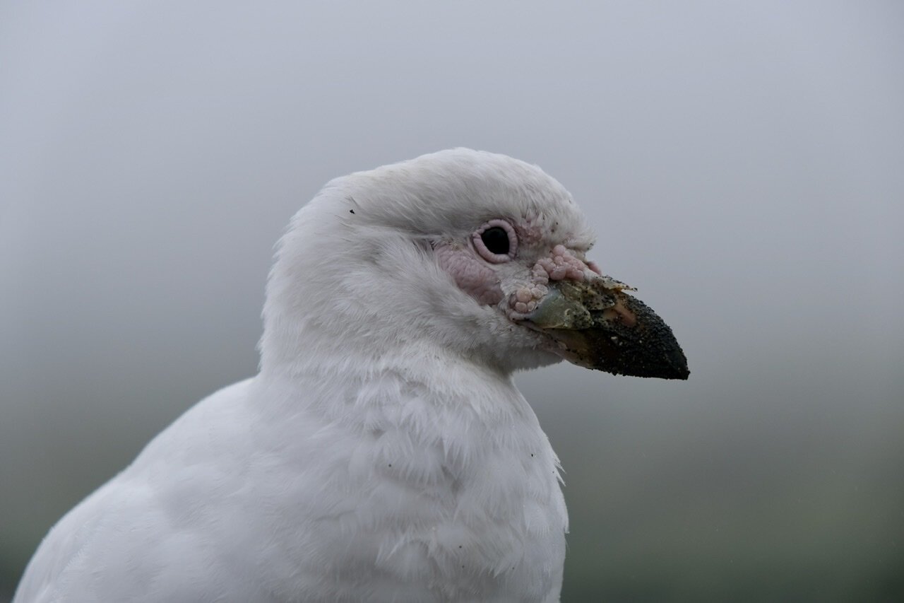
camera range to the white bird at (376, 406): 23.5 cm.
